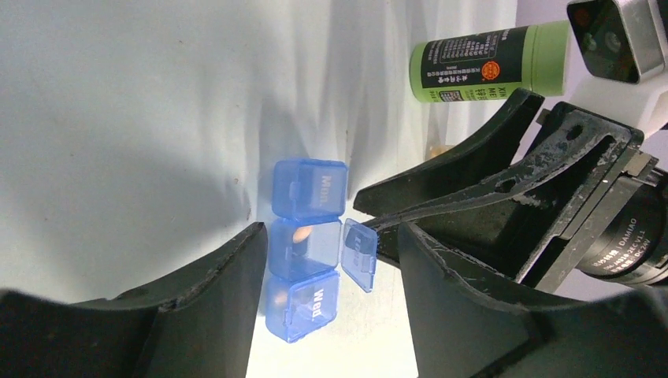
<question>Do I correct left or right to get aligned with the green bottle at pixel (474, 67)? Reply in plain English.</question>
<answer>With the gripper as reference, the green bottle at pixel (474, 67) sits to the right.</answer>
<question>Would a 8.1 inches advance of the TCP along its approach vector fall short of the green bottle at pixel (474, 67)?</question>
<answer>no</answer>
